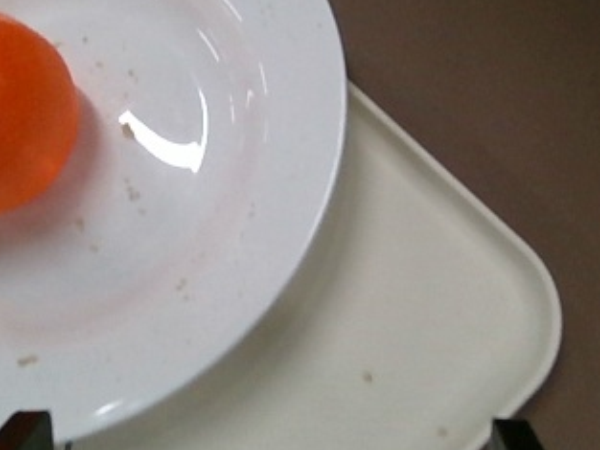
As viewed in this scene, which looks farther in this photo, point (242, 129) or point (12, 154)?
point (242, 129)

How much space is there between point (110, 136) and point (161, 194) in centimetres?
3.2

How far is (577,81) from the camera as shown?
0.28 metres

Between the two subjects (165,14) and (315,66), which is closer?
(315,66)

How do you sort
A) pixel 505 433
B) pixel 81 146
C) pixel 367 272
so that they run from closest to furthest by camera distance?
pixel 505 433
pixel 367 272
pixel 81 146

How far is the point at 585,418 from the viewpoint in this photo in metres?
0.25

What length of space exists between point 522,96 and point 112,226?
16.3 cm

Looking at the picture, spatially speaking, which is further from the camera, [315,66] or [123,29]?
[123,29]

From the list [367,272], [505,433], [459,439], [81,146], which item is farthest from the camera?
[81,146]

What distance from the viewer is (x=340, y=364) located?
0.841ft

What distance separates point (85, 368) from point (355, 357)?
9.4 cm

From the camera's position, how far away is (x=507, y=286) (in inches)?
10.17

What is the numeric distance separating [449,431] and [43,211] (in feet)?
0.54

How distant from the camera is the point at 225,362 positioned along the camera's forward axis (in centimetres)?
26.1

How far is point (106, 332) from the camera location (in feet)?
0.88

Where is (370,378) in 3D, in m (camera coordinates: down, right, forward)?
(0.051, 0.024, 0.254)

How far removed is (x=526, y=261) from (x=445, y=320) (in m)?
0.03

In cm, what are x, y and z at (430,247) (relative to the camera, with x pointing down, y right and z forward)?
(0.8, 4.7, 26.6)

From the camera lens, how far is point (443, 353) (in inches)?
9.99

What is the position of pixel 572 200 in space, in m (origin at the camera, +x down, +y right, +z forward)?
(-0.009, 0.099, 0.267)

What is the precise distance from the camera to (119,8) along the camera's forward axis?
0.30 metres

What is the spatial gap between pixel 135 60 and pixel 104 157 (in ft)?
0.14

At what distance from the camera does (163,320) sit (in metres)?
0.27
